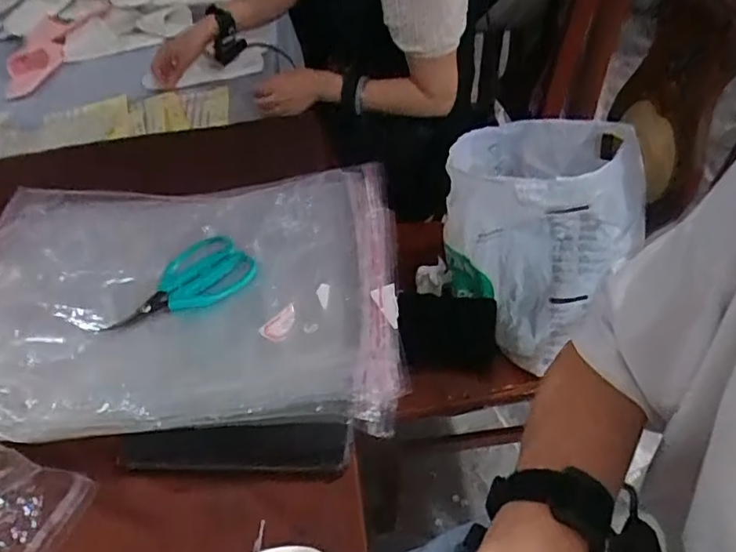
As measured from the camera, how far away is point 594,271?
0.78 metres

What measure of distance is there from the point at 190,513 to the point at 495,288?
0.57 meters

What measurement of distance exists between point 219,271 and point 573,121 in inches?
22.73

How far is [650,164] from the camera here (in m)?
0.79

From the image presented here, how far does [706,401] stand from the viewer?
1.042 ft

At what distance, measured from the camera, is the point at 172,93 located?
3.792 feet

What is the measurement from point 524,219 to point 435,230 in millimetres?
349

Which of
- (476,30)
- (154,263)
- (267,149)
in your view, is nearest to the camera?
(154,263)

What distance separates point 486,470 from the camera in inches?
47.92

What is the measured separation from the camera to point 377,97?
955 mm

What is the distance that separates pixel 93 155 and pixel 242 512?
595 millimetres

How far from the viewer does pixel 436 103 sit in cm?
99.9

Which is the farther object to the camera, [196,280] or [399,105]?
[399,105]

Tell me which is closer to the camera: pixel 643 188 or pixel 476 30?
pixel 643 188

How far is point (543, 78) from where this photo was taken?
1075 millimetres

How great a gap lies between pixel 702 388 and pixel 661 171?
1.789ft

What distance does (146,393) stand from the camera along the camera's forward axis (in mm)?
414

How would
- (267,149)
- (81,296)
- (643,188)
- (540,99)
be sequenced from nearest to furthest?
(81,296)
(643,188)
(267,149)
(540,99)

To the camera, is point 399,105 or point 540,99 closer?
point 399,105

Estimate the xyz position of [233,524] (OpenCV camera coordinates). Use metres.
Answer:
(-0.088, 0.162, 0.380)

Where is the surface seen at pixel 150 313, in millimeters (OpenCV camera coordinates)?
(-194, 33, 522)

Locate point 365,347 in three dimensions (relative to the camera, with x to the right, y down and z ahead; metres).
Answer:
(-0.002, 0.054, 0.440)

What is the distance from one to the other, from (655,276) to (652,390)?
6.9 centimetres
